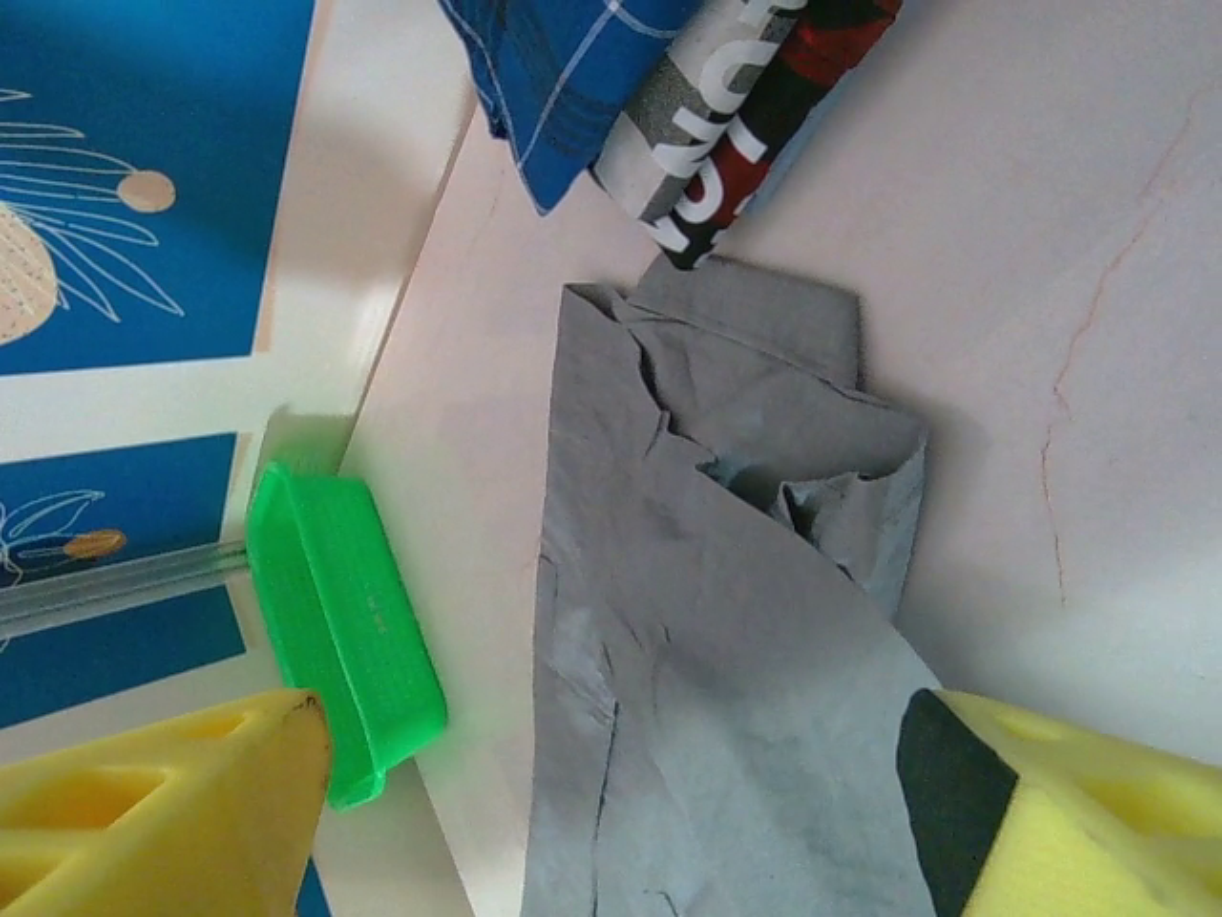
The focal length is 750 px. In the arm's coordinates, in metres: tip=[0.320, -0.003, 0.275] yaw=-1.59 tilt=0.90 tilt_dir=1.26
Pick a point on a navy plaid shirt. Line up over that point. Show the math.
Navy plaid shirt: at (558, 65)
Where the gripper would land: (1199, 444)
Error right in the picture ≈ -0.202 m
Error up in the picture ≈ 0.136 m
Picture right, in the arm's axes = (cos(yaw), sin(yaw)) = (cos(-1.59), sin(-1.59)) = (-0.019, -1.000)
Picture up, in the arm's axes = (-sin(yaw), cos(yaw)) = (1.000, -0.019)
Move = error right × picture right + error up × picture up = -0.202 × (-0.019, -1.000) + 0.136 × (1.000, -0.019) = (0.140, 0.199) m
Target = tip + move = (0.320, -0.003) + (0.140, 0.199) = (0.460, 0.196) m
Distance to move = √(0.140² + 0.199²) = 0.243 m
Lined up already (within 0.02 m)? 0.243 ≥ 0.02, so no
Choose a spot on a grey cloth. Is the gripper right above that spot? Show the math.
Grey cloth: at (728, 679)
Where the gripper would land: (1199, 444)
Error right in the picture ≈ -0.198 m
Error up in the picture ≈ -0.176 m
Picture right, in the arm's axes = (cos(yaw), sin(yaw)) = (cos(-1.59), sin(-1.59)) = (-0.019, -1.000)
Picture up, in the arm's axes = (-sin(yaw), cos(yaw)) = (1.000, -0.019)
Move = error right × picture right + error up × picture up = -0.198 × (-0.019, -1.000) + (-0.176) × (1.000, -0.019) = (-0.172, 0.201) m
Target = tip + move = (0.320, -0.003) + (-0.172, 0.201) = (0.148, 0.198) m
Distance to move = √((-0.172)² + 0.201²) = 0.265 m
Lined up (within 0.02 m)? 0.265 ≥ 0.02, so no
